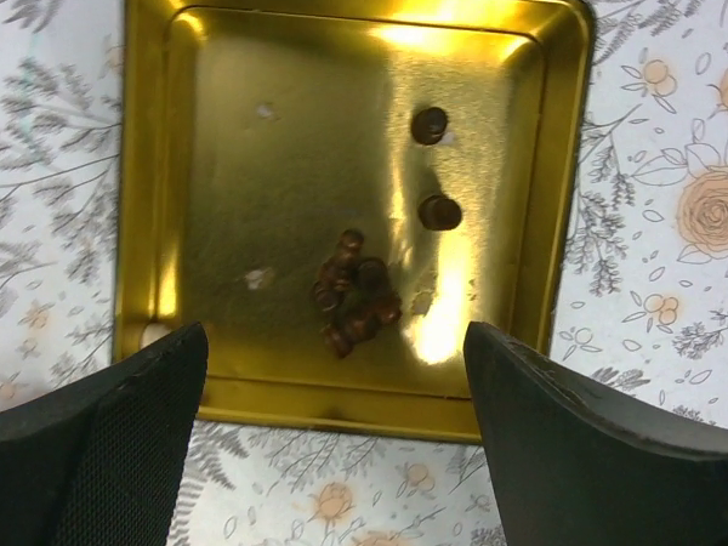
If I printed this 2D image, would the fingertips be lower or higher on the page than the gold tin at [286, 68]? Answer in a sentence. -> The fingertips are lower in the 2D image.
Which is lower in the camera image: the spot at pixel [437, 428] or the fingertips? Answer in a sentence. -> In the camera image, the spot at pixel [437, 428] appears lower than the fingertips.
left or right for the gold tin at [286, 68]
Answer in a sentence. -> To center on the gold tin at [286, 68], the arm must translate left.
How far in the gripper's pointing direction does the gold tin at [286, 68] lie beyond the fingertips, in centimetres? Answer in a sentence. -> Along the tool axis, the gold tin at [286, 68] sits beyond the tool tip by 13.8 cm.
